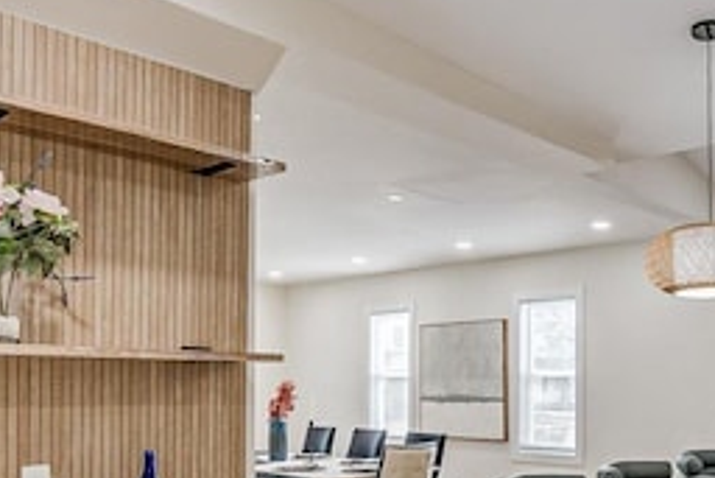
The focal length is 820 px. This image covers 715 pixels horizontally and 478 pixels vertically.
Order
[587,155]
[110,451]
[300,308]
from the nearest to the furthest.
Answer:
[110,451] → [587,155] → [300,308]

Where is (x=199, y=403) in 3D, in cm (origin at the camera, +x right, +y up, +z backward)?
(-50, -56, -287)

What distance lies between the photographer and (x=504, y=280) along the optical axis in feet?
26.4

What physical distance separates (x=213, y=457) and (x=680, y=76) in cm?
249

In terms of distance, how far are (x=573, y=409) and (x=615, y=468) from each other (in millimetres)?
3274

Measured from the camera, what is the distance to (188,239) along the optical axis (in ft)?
9.62

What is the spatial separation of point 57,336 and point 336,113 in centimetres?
197

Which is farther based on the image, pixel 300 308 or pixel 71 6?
pixel 300 308

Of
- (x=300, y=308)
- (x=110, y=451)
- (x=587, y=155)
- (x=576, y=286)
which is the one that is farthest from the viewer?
(x=300, y=308)

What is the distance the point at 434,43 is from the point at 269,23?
0.72 metres

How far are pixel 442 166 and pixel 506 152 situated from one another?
772 mm

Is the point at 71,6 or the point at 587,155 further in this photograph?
the point at 587,155

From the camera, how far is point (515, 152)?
4.23 meters

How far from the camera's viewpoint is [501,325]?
26.0 feet

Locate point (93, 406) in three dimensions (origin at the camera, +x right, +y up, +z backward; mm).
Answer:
(-767, -523, -2669)

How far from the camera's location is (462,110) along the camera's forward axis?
3663 mm

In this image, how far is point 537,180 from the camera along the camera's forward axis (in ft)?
16.4

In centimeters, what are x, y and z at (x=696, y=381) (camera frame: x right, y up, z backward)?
(277, -114, -622)

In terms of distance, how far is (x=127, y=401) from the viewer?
2.73 metres

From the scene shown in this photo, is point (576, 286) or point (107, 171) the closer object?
point (107, 171)

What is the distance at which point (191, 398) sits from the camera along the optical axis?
286 centimetres

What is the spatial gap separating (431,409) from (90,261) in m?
6.26

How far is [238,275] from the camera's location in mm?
3019
